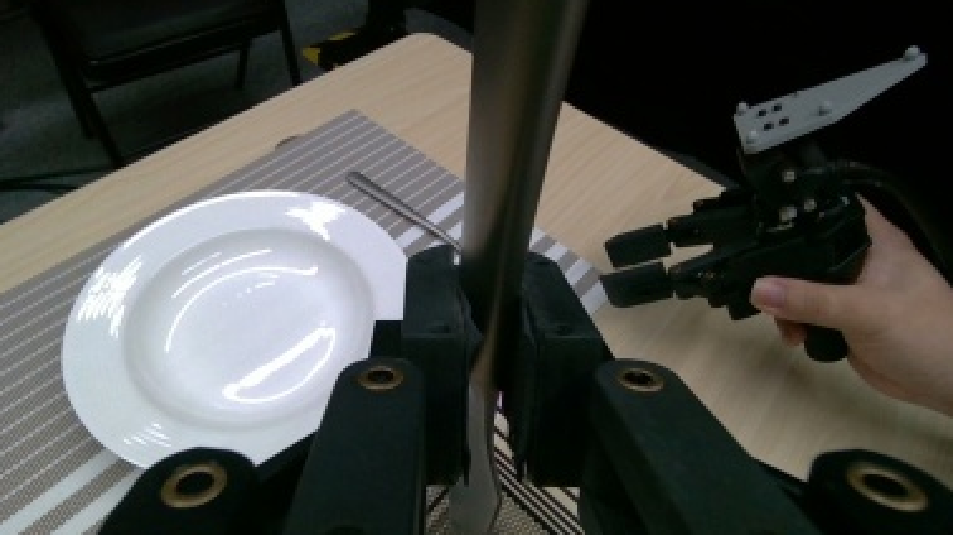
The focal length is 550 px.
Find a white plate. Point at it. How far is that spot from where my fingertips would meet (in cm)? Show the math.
Where the fingertips would meet: pixel (480, 304), depth ≈ 11.4 cm
White plate: pixel (228, 311), depth ≈ 36.7 cm
Ahead = object depth - fingertip depth = 36.7 - 11.4 = 25.3 cm
Right of the fingertips ≈ -14.8 cm
Down from the fingertips ≈ 2.2 cm
Distance = sqrt(ahead^2 + right^2 + down^2) = sqrt(25.3^2 + (-14.8)^2 + 2.2^2) = 29.4 cm
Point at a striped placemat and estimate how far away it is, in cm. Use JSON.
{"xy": [11, 483], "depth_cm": 29.5}
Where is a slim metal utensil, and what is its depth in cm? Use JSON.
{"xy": [356, 177], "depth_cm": 46.9}
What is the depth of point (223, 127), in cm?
50.5
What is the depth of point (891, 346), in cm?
27.9
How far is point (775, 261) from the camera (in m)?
0.289
